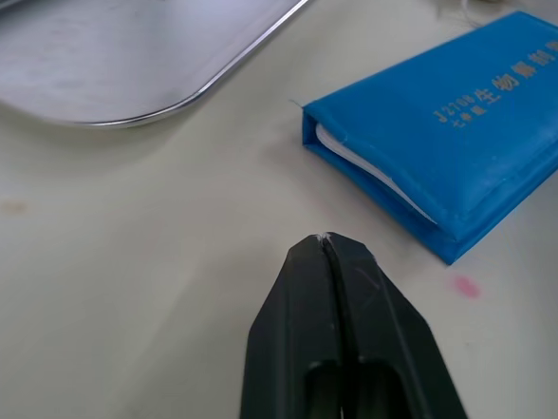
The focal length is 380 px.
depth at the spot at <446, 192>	0.14 m
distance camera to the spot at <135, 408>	0.11 m
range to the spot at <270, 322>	0.06 m
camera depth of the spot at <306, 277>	0.07 m
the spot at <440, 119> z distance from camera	0.16 m
